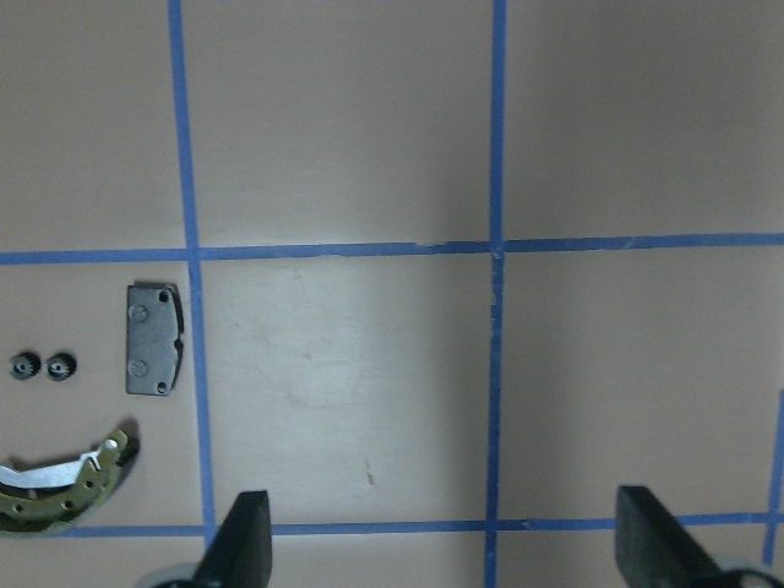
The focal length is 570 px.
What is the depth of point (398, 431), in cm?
47.2
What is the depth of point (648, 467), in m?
0.476
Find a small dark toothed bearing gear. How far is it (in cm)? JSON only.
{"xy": [61, 366], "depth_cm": 45.6}
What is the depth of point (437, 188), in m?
0.439
